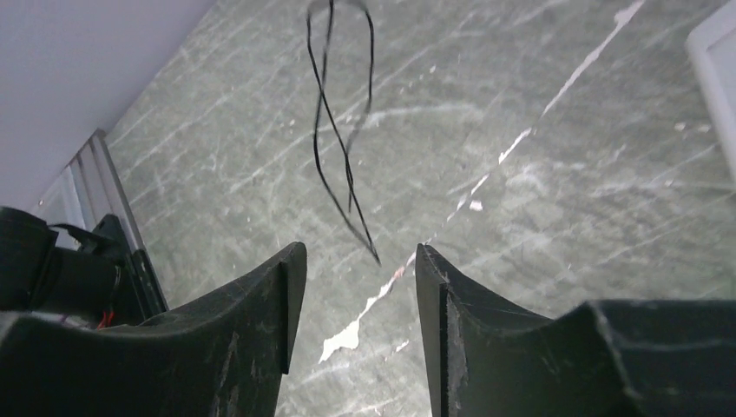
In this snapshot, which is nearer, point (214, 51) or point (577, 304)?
point (577, 304)

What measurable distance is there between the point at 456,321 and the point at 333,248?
0.223 metres

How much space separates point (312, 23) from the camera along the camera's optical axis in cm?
41.4

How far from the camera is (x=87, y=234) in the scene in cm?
42.3

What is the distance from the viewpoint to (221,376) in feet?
0.227

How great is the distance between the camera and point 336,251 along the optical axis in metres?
0.292

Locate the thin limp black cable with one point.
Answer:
[346, 165]

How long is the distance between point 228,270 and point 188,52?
1.172 feet

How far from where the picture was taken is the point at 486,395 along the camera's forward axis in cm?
6.1

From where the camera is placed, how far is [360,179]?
0.306m

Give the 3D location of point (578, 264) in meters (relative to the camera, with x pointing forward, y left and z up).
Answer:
(0.212, -0.115, -0.033)

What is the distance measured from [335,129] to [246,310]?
27.0cm

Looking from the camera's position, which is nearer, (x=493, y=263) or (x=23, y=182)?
(x=493, y=263)

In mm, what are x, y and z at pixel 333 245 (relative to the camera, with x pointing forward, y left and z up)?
(295, 32, -30)

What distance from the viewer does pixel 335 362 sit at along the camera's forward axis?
10.21 inches

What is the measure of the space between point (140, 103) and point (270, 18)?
24.4 cm

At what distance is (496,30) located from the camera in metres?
0.295

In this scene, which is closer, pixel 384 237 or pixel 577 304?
pixel 577 304
